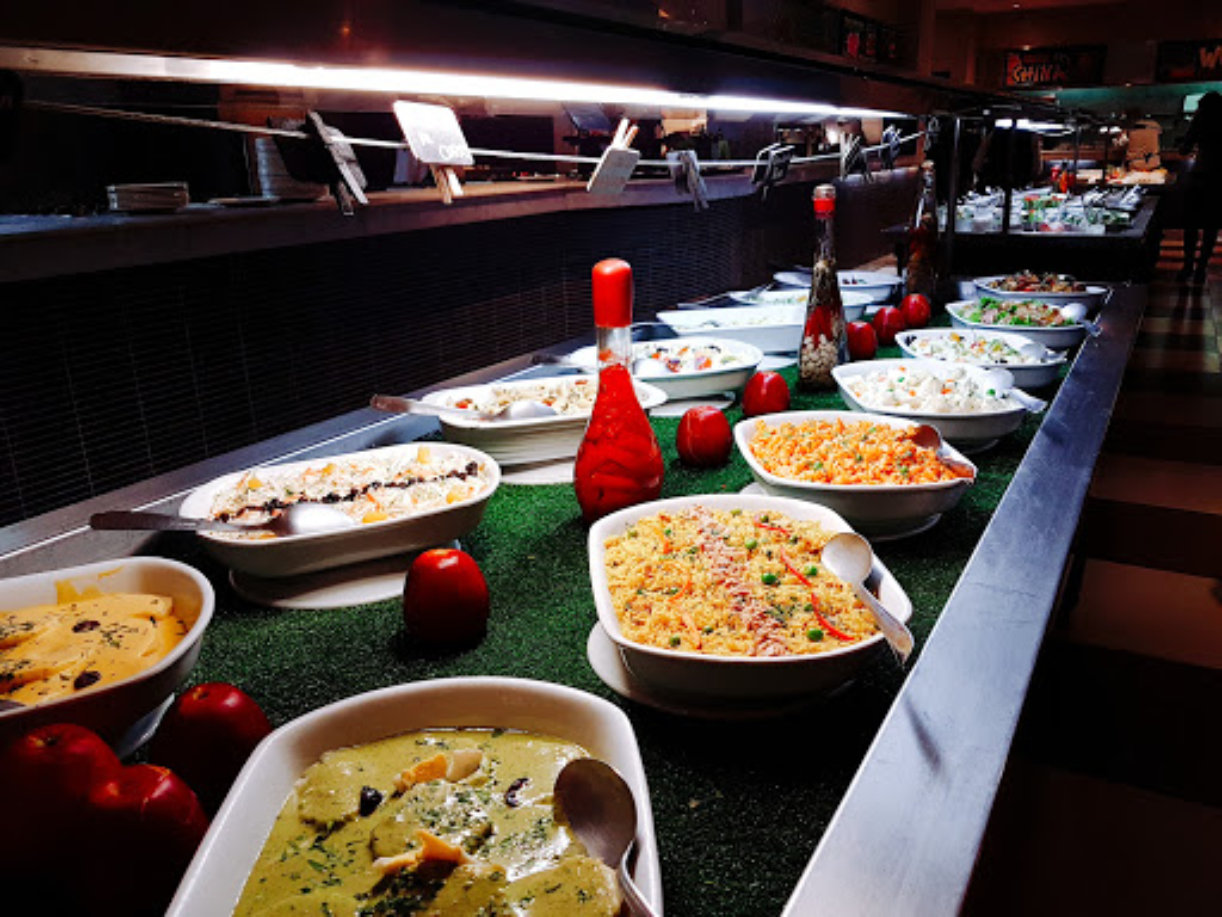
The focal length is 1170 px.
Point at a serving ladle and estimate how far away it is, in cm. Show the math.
Position in the image: (182, 524)
Edges: (89, 524), (354, 521)
Size in the image = √((354 − 89)² + (524 − 521)²) = 265 px
Physical size ≈ 25.7 cm
Distance = focal length × physical size / size in the image = 1170 × 25.7 / 265 = 113.5 cm
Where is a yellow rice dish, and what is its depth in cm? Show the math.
Position in the image: (731, 586)
Edges: (607, 567), (867, 610)
Size in the image = √((867 − 607)² + (610 − 567)²) = 264 px
Physical size ≈ 23.3 cm
Distance = focal length × physical size / size in the image = 1170 × 23.3 / 264 = 103.3 cm
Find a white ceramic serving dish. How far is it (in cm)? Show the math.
Position in the image: (738, 667)
Edges: (593, 586), (884, 650)
Size in the image = √((884 − 593)² + (650 − 586)²) = 298 px
Physical size ≈ 22.9 cm
Distance = focal length × physical size / size in the image = 1170 × 22.9 / 298 = 89.9 cm
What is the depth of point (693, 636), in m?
0.946
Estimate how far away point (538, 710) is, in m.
0.843
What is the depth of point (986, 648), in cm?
99.6
